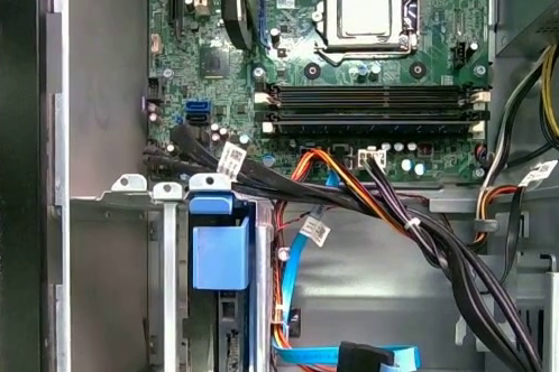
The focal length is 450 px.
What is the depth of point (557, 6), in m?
0.250
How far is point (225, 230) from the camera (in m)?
0.184
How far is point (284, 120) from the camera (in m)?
0.307
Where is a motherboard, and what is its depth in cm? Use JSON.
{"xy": [354, 62], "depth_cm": 31.8}
